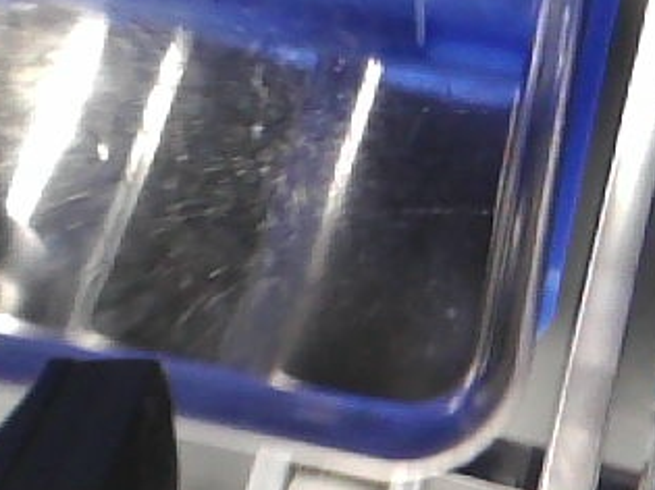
The photo places the spot at (69, 366) at a depth of 11.6 centimetres.
The range from the camera to the spot at (504, 351) is 24.5 centimetres.
Measured from the camera, the spot at (50, 395) is 11.2 centimetres away.
